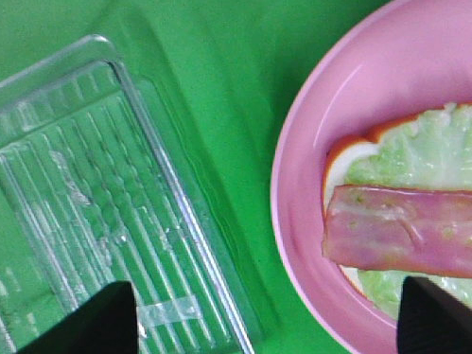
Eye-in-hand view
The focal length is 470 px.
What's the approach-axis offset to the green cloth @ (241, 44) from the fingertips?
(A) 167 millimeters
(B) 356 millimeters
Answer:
(A) 167 millimeters
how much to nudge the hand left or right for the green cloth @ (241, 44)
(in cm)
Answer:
Left: 1.1 centimeters.
